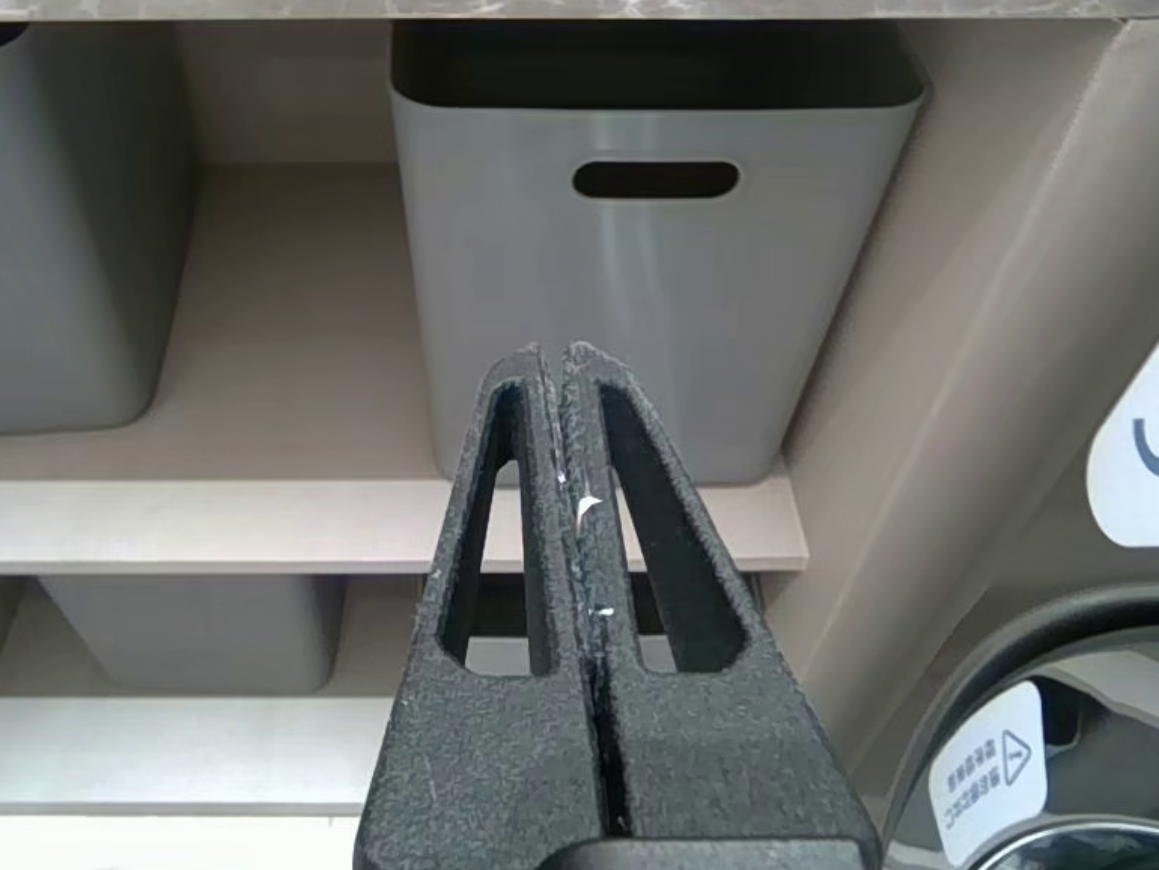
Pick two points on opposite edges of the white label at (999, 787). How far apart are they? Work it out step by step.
Physical span ≈ 4.6 cm
Endpoints: (962, 726), (1021, 821)
Span in the image = √((1021 − 962)² + (821 − 726)²) = 112 px
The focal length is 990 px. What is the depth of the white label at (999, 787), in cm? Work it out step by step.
Distance = focal length × physical span / span in the image = 990 × 4.6 / 112 = 40.7 cm
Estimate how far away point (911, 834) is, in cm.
46.8
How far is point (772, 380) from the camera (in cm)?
57.8
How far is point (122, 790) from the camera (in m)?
0.934
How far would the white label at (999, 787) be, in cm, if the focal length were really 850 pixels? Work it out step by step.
Distance = focal length × physical span / span in the image = 850 × 4.6 / 112 = 34.9 cm
